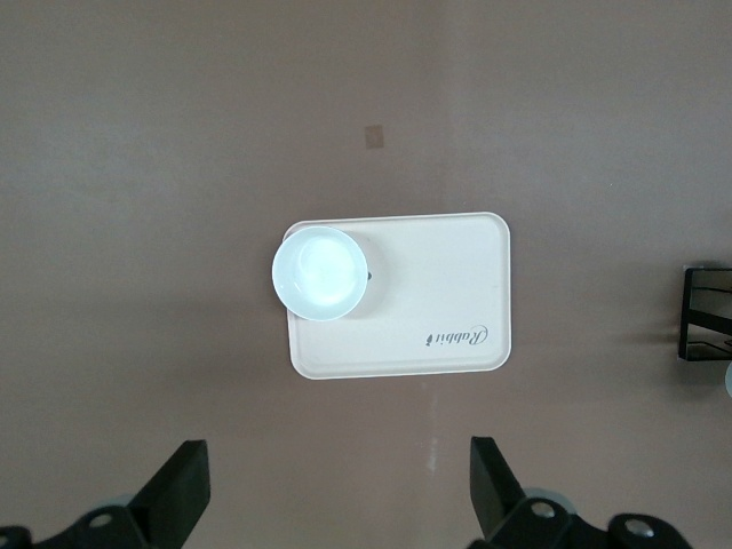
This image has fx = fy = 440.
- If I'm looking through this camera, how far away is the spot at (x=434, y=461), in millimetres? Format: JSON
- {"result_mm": 645}
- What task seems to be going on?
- A robot seems to be placing a bowl on a tray or picking it up from there.
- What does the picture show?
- A pale round bowl sits on one end of a white rectangular tray on a plain brownish surface, with dark robot gripper parts at the bottom edge.
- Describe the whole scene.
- A white tray with rounded corners and the word "Rabbit" printed upside down lies on a smooth brownish-grey surface, with a pale bowl on its left end. Two dark gripper parts reach in from the bottom edge. A black rack-like object is partly visible at the right edge, with a sliver of something pale just below it.
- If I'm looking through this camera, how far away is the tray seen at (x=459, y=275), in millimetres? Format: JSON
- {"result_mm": 608}
